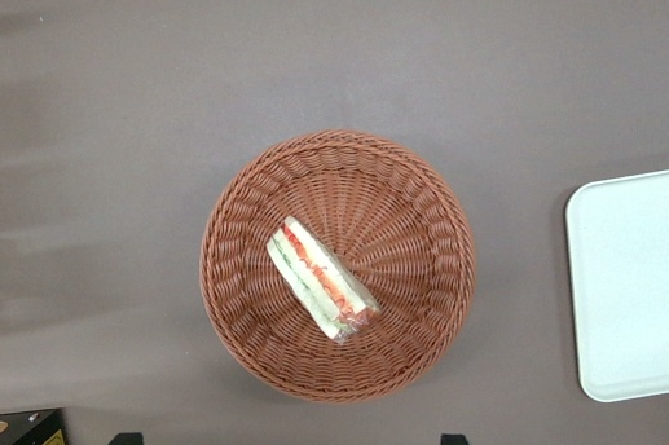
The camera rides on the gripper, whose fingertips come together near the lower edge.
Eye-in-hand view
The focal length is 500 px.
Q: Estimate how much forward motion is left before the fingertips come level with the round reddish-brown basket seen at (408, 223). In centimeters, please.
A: approx. 41.5 cm
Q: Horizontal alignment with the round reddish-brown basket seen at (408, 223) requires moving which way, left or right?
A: right
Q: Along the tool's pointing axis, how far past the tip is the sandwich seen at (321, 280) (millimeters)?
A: approx. 332 mm
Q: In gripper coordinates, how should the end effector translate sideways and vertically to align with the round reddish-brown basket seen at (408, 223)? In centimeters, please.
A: right: 9.9 cm and up: 4.9 cm
